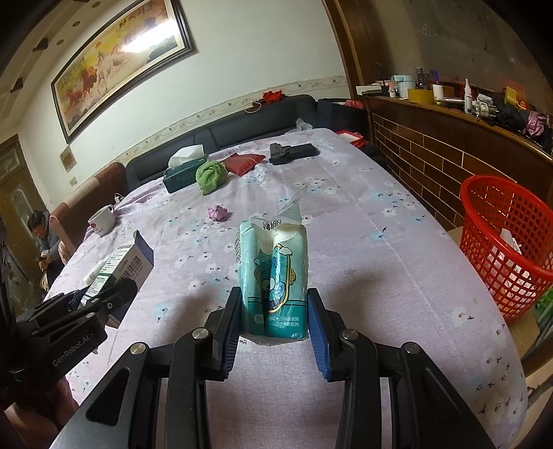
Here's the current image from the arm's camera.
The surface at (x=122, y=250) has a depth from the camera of 6.5 in.
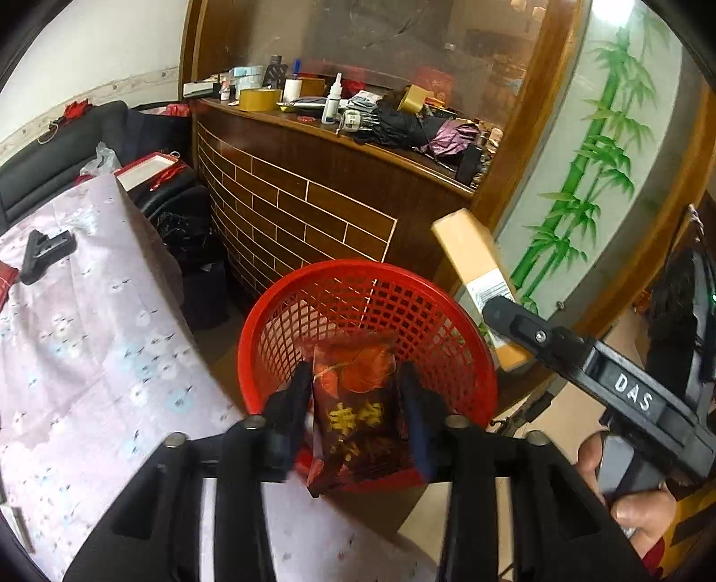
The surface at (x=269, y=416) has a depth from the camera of 3.2 in.
